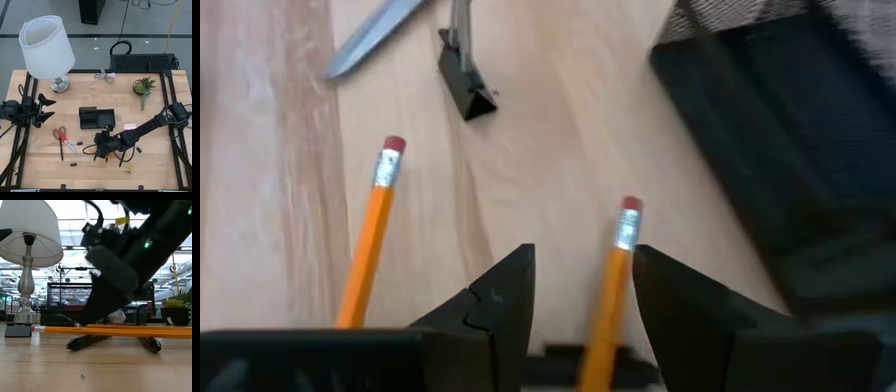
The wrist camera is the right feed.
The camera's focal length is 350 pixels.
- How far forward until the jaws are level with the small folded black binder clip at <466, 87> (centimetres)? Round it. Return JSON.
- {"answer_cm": 4}
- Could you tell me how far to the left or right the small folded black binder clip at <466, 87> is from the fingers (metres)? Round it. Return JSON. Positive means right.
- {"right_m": -0.04}
